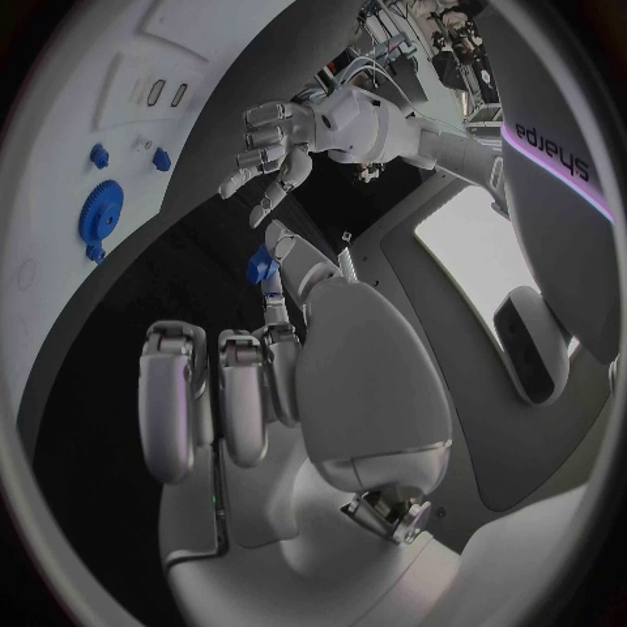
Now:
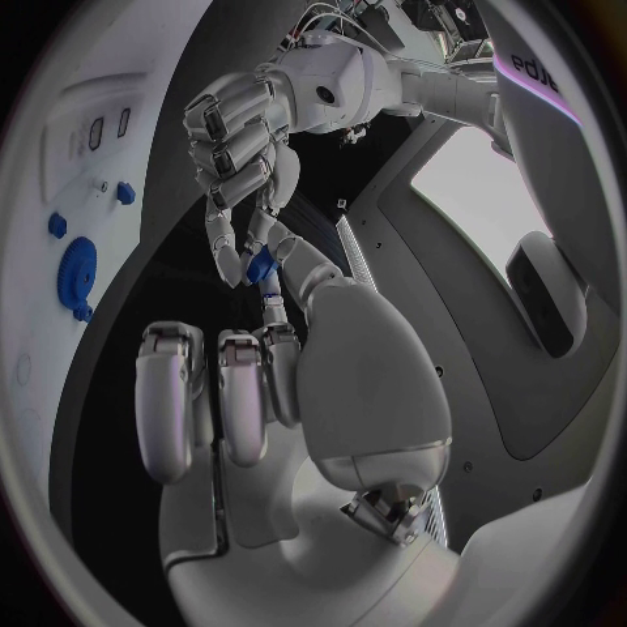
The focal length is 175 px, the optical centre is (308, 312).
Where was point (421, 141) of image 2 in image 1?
[429, 192]
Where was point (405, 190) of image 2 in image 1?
[408, 235]
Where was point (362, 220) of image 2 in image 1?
[364, 256]
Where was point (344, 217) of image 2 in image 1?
[347, 250]
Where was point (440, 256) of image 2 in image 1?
[434, 304]
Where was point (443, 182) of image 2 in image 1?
[445, 234]
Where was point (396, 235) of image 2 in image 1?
[394, 277]
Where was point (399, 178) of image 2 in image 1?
[404, 223]
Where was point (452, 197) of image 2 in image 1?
[452, 250]
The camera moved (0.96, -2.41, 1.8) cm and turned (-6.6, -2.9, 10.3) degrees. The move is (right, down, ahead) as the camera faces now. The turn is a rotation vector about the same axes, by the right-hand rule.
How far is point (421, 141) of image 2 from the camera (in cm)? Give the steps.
In image 1: (429, 192)
Lens distortion: too large to triangulate
Estimated depth ≈ 169.3 cm
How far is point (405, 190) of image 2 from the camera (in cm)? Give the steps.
In image 1: (408, 235)
Lens distortion: too large to triangulate
Estimated depth ≈ 179.2 cm
